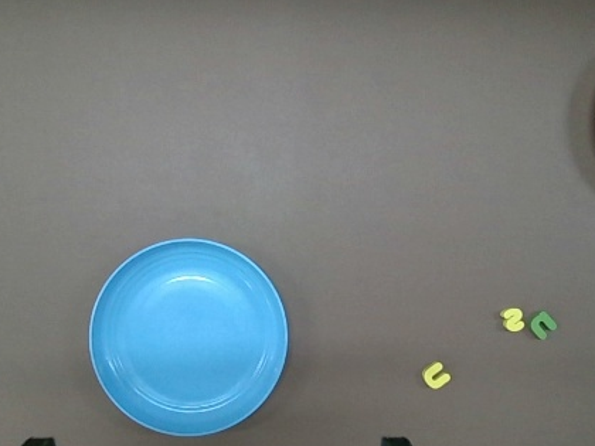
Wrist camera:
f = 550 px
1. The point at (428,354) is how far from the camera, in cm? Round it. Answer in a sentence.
The depth is 59 centimeters.
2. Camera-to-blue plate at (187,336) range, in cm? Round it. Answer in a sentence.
The camera is 55 centimeters from the blue plate at (187,336).
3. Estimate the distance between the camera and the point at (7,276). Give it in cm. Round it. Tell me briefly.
54 centimeters, roughly.
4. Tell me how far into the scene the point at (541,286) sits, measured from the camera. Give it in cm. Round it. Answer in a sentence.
The camera is 60 centimeters from the point at (541,286).
